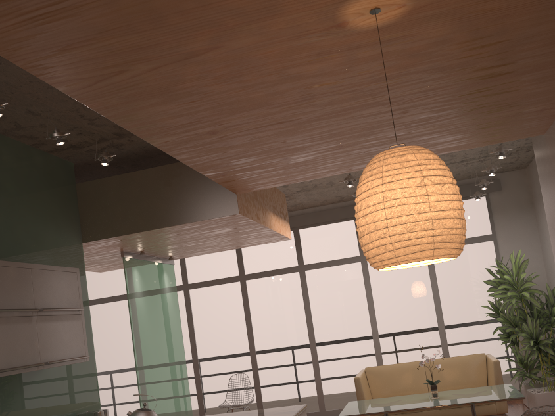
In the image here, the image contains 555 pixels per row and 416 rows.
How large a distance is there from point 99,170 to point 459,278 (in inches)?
220

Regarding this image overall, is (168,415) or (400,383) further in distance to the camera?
(400,383)

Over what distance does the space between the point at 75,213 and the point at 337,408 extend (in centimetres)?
544

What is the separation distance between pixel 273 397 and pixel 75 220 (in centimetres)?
509

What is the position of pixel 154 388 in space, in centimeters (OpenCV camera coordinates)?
(-137, 201, 635)

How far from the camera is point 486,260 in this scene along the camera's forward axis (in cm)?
877

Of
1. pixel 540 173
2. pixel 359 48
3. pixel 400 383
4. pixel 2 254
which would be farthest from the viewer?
pixel 400 383

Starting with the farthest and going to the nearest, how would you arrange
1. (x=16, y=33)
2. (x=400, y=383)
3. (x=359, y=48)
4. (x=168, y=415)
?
1. (x=400, y=383)
2. (x=168, y=415)
3. (x=359, y=48)
4. (x=16, y=33)

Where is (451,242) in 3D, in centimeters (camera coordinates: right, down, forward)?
(62, 12, 206)

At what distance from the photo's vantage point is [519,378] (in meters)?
8.37

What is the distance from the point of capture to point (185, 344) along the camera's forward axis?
31.9ft

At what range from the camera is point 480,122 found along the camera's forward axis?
410 centimetres

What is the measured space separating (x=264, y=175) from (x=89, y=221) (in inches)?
74.5

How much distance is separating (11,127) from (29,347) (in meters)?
1.76

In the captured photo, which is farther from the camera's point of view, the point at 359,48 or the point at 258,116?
the point at 258,116

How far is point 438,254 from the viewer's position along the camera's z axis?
6.73ft

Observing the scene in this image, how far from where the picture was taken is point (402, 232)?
2.05 m

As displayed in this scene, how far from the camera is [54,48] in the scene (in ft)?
7.73

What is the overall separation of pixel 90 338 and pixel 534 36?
4.32 m

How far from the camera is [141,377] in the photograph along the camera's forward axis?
6.10m

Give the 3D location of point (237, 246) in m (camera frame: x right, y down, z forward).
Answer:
(-0.49, 0.48, 7.19)

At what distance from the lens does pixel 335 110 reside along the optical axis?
11.3 ft
